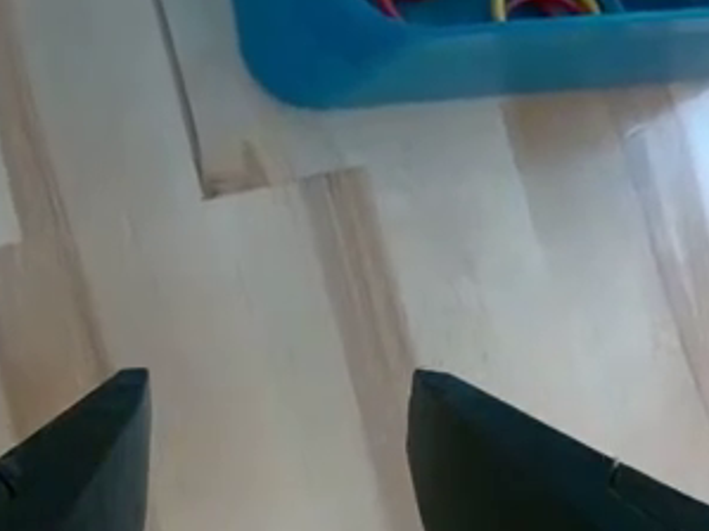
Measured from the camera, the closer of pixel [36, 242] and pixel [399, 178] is pixel [36, 242].
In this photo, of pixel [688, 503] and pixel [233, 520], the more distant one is pixel [233, 520].
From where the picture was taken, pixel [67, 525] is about 0.061 metres away.
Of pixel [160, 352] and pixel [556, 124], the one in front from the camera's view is pixel [160, 352].
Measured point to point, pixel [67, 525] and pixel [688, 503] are 0.054 metres apart.
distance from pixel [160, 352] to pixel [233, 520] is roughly 0.043 metres
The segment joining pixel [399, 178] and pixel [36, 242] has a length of 0.094 metres.
